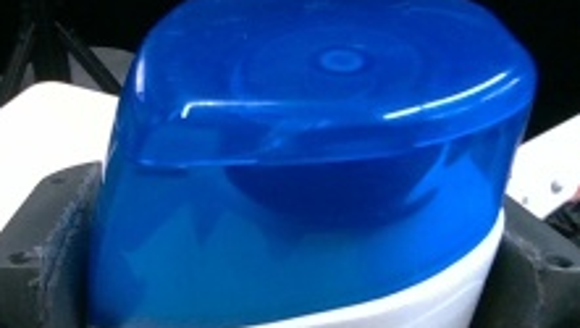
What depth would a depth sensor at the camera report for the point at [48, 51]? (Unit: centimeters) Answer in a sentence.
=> The camera is 143.5 centimeters from the point at [48, 51].
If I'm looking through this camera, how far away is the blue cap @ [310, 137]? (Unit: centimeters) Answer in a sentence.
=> I'd estimate 6.0 centimeters.
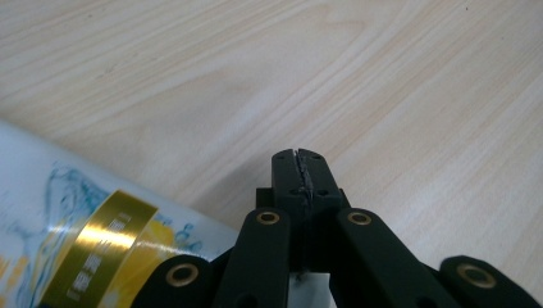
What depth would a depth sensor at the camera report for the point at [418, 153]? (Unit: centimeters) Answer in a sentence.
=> The camera is 13.6 centimeters from the point at [418, 153].
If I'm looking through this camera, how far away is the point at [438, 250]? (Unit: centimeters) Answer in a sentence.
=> I'd estimate 12.2 centimeters.
